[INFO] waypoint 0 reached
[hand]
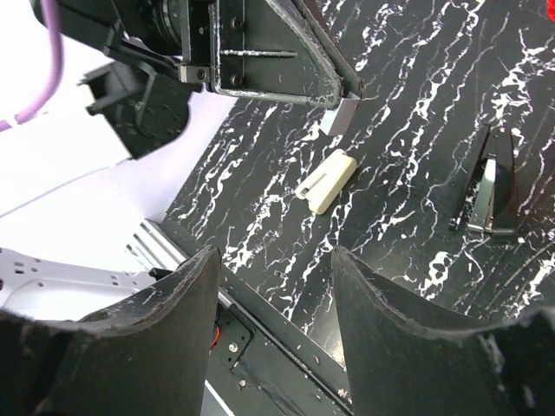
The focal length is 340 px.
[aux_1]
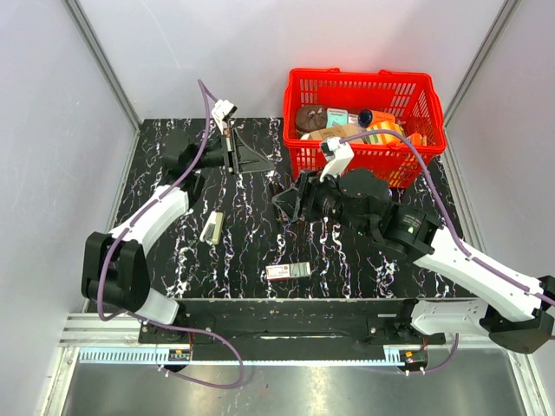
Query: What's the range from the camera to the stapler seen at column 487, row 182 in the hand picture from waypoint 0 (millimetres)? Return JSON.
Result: {"estimate_mm": 422}
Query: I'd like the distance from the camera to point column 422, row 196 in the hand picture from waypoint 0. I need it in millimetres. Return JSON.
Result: {"estimate_mm": 479}
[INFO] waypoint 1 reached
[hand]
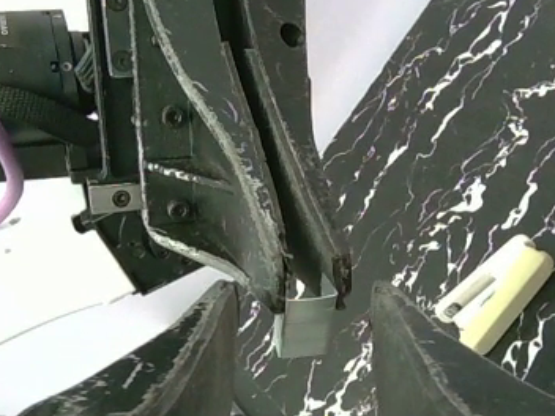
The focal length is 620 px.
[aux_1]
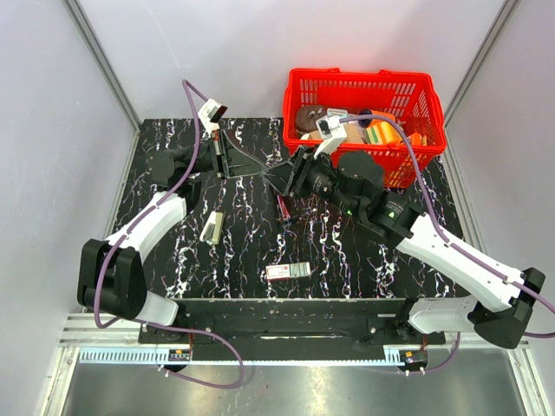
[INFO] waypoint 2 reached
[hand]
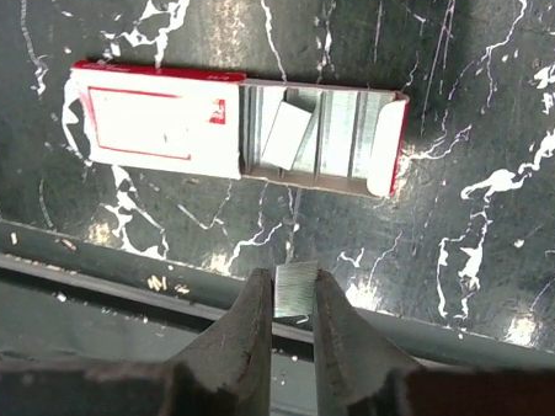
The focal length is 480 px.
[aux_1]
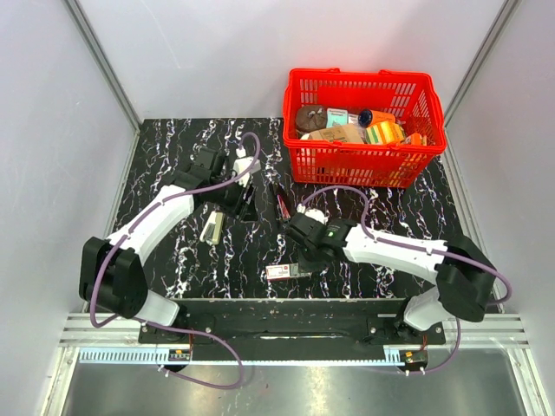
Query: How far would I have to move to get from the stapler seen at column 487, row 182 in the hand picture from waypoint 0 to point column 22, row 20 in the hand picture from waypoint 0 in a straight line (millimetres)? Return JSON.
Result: {"estimate_mm": 691}
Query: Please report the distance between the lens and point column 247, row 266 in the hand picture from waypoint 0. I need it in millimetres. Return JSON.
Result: {"estimate_mm": 594}
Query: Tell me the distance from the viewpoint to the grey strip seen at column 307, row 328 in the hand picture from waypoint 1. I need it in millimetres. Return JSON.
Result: {"estimate_mm": 147}
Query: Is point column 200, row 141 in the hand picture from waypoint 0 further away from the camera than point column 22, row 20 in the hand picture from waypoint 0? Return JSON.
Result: {"estimate": true}
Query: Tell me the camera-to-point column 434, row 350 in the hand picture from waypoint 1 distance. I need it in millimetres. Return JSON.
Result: {"estimate_mm": 96}
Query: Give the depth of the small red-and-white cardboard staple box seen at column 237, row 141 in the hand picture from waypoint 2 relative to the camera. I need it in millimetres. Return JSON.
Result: {"estimate_mm": 187}
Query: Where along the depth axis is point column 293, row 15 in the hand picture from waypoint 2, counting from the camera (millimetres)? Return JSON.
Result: {"estimate_mm": 170}
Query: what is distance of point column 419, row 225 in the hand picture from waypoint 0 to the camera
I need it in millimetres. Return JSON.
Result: {"estimate_mm": 469}
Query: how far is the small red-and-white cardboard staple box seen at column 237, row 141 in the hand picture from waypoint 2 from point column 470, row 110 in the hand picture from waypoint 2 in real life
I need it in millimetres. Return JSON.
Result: {"estimate_mm": 87}
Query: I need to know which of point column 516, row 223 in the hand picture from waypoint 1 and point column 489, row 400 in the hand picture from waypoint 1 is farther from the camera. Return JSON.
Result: {"estimate": "point column 516, row 223 in the hand picture from waypoint 1"}
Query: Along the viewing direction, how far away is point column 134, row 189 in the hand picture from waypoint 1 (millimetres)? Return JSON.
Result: {"estimate_mm": 207}
